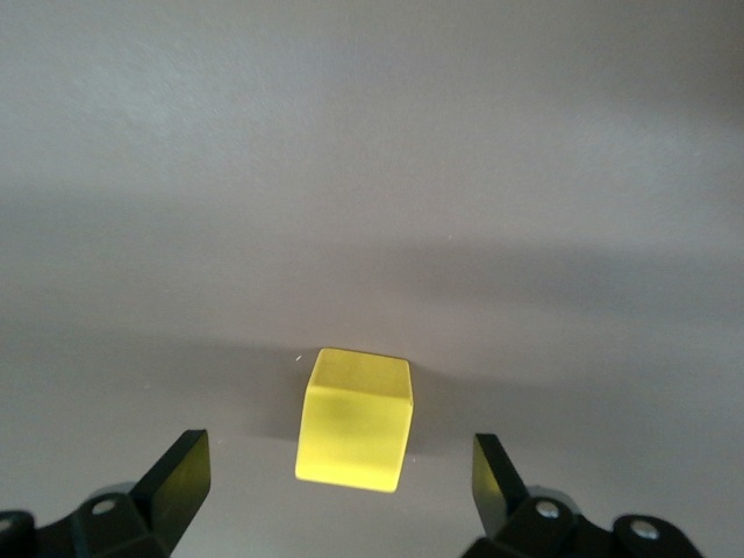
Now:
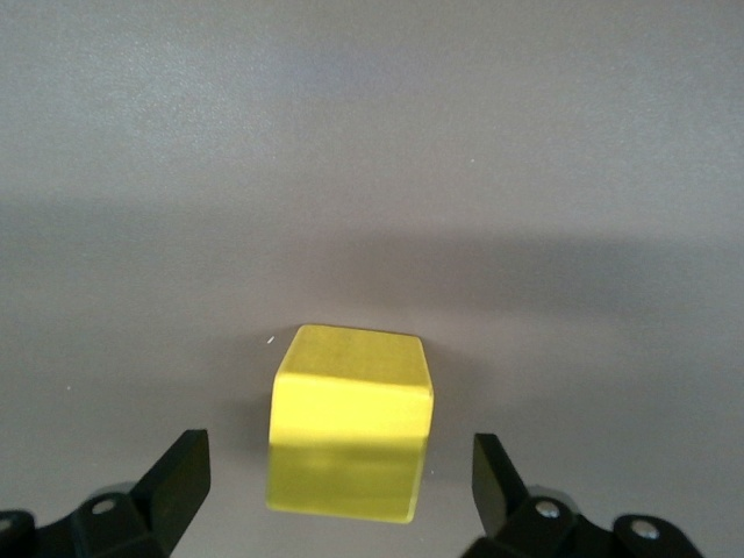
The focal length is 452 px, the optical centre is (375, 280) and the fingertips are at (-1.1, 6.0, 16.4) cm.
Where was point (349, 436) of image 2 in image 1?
[354, 431]
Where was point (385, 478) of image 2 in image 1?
[377, 460]
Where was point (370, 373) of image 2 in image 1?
[370, 388]
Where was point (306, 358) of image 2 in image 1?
[327, 375]
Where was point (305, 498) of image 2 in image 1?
[321, 471]
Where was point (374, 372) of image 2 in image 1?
[374, 387]
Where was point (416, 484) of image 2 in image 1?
[399, 466]
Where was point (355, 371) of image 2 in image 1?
[360, 386]
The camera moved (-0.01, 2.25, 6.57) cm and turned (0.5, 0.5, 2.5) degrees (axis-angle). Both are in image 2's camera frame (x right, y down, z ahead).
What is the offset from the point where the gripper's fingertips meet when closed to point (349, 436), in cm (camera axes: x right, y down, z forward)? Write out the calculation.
Match in image 1: (354, 431)
Lens distortion: small
Without the rotation = (354, 431) rotated by (-0.5, -0.5, -2.5) degrees = (357, 436)
Disparity in x = 357 - 349 = 8 px, too small to triangulate
Depth by eye ≈ 14.1 cm
Right of the camera = (x - centre x) × depth / focal length = (349 - 375) × 14.1 / 452 = -0.8 cm
Down from the camera = (y - centre y) × depth / focal length = (436 - 280) × 14.1 / 452 = 4.9 cm
Offset = (right, down, depth) - fingertips = (-0.8, 4.9, 14.1) - (-1.1, 6.0, 16.4) = (0.3, -1.1, -2.3) cm
Would closing now pinch that exact spot? maybe
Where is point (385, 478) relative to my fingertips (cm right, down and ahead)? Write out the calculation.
Match in image 1: (377, 460)
Lens distortion: small
Without the rotation = (377, 460) rotated by (-0.5, -0.5, -2.5) degrees = (381, 464)
Disparity in y = 464 - 478 = -14 px
Pixels from centre = 464 - 280 = 184 px
Depth = (focal length × move down - pixels from centre × move ahead) / disparity = (452 × 2.25 - 184 × 6.57) / (-14) = (1017 - 1208.88) / (-14) = -191.88 / (-14) = 13.7 cm
Right of the camera = (x - centre x) × depth / focal length = (385 - 375) × 13.7 / 452 = 0.3 cm
Down from the camera = (y - centre y) × depth / focal length = (478 - 280) × 13.7 / 452 = 6.0 cm
Offset = (right, down, depth) - fingertips = (0.3, 6.0, 13.7) - (-1.1, 6.0, 16.4) = (1.4, 0.0, -2.7) cm
Would closing now pinch that exact spot? maybe
